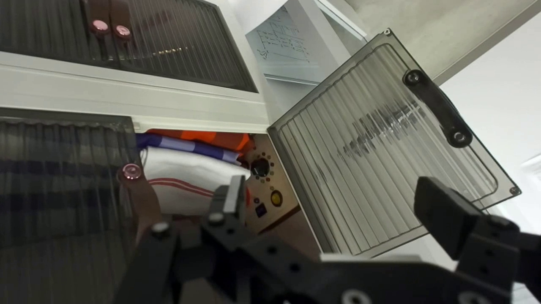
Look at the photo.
What's the depth of point (216, 128) in this frame? I need it in m. Format: JSON -> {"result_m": 0.389}
Looking at this photo, is point (394, 265) or point (447, 153) farther from where the picture was taken? Format: JSON -> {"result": "point (447, 153)"}
Is point (388, 18) nearer to the camera than point (447, 128), or the other way round? Format: JSON -> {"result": "point (447, 128)"}
From this vantage point, how far off is point (140, 118)? I need it in m. Format: JSON -> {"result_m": 0.321}
From this vantage point, how far off is point (126, 125)? I need it in m. Format: JSON -> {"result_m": 0.302}
Judging from the image, how far is point (394, 265) from point (140, 118)? I need it in m. Format: JSON -> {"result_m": 0.292}
distance from point (126, 125) to point (216, 128)? I need it in m. Format: JSON -> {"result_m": 0.113}
